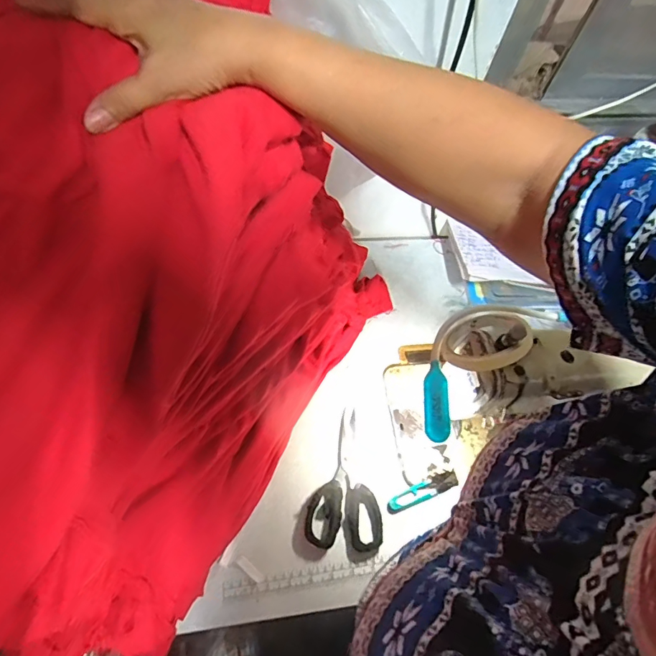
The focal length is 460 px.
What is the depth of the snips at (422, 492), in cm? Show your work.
Edges: (387, 508), (456, 476)
Physical size ≈ 10.0 cm
Size in the image = √((456 - 387)² + (508 - 476)²) = 76 px
Depth = focal length × physical size / size in the image = 460 × 10.0 / 76 = 60.5 cm
